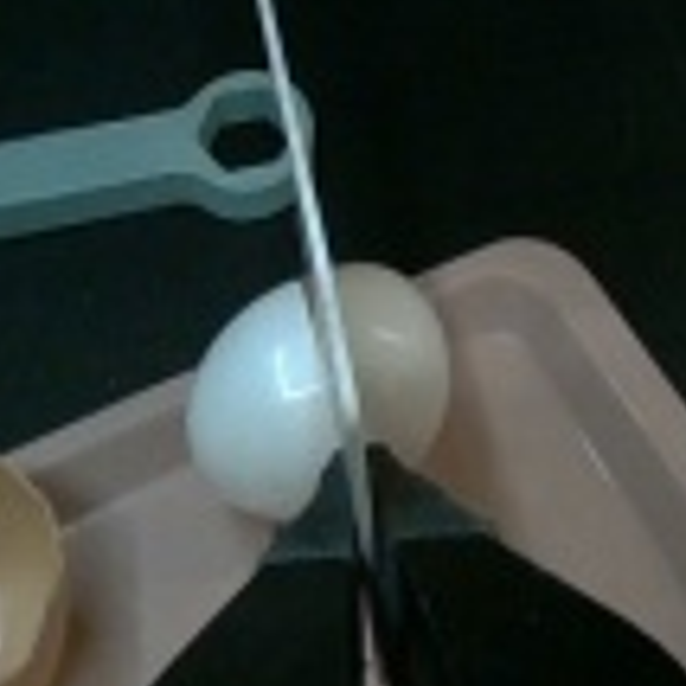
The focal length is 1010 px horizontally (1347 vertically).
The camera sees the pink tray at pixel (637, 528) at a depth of 215 mm.
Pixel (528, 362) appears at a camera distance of 237 mm.
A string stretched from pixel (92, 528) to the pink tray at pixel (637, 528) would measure 118 mm.
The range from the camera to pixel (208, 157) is 269 mm.
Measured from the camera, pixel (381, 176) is 271 mm away.
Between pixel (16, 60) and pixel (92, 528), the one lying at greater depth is pixel (16, 60).
